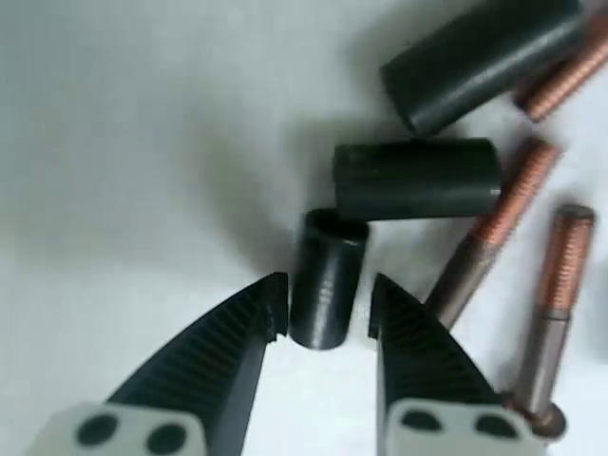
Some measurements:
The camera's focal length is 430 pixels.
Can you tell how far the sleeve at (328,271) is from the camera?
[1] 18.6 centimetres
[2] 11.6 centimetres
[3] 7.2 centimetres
[2]
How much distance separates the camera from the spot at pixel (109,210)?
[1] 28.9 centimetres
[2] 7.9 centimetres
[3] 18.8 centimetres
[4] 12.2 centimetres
[4]
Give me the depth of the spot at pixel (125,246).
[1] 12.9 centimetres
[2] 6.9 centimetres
[1]
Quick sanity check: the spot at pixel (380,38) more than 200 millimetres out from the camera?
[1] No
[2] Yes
[1]
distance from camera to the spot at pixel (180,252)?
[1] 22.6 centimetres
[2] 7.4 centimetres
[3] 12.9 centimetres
[3]
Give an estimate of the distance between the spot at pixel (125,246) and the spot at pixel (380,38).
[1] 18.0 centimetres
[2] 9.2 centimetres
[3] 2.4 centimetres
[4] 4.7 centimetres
[2]
